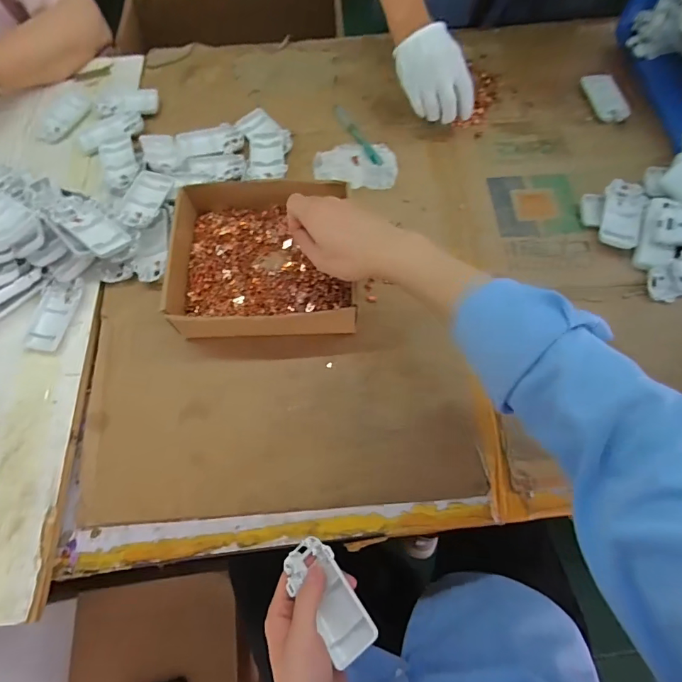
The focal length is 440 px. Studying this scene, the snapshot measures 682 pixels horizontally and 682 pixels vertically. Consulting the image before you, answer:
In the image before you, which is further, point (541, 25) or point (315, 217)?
point (541, 25)

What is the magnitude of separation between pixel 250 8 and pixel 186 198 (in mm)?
686

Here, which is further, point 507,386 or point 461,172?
point 461,172

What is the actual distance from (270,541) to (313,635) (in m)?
0.114

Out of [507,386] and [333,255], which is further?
[333,255]

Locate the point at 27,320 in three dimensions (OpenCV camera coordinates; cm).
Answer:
(-37.5, -2.4, 52.6)

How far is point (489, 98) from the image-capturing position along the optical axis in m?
0.657

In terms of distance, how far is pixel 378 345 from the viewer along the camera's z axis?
0.519m

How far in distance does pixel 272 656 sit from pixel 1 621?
10.00 inches

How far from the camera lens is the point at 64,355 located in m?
0.508

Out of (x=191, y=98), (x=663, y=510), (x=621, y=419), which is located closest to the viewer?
(x=663, y=510)

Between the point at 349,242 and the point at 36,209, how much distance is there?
384mm

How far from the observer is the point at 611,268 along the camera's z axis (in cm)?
54.1

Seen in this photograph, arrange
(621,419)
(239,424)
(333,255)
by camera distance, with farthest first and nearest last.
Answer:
(239,424) → (333,255) → (621,419)

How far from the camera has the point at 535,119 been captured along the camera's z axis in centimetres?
64.5

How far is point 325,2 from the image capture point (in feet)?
3.045

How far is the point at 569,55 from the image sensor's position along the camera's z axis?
0.693m

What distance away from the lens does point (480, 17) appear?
0.721 meters

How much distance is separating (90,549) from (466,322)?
1.420ft

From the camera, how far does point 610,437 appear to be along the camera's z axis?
0.924ft

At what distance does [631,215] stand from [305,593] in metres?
0.561

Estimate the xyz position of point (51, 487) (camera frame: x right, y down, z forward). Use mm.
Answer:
(-296, 150, 450)

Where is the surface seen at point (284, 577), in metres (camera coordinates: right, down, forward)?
(-0.050, 0.210, 0.392)
